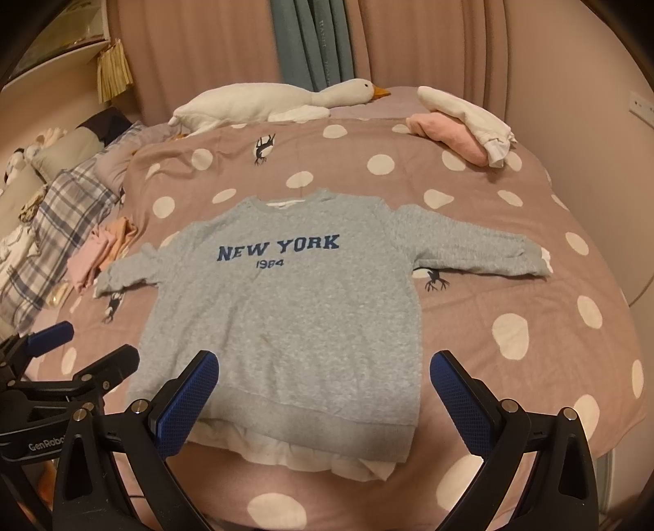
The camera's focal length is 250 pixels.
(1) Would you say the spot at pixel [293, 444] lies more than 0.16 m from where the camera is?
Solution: Yes
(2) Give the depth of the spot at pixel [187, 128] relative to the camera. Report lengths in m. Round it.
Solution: 0.69 m
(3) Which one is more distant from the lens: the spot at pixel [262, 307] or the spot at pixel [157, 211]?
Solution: The spot at pixel [157, 211]
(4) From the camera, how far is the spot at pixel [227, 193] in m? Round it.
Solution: 0.60 m
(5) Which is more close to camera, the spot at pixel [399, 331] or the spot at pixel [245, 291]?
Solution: The spot at pixel [399, 331]
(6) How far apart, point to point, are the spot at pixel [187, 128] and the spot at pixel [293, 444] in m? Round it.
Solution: 0.98 m
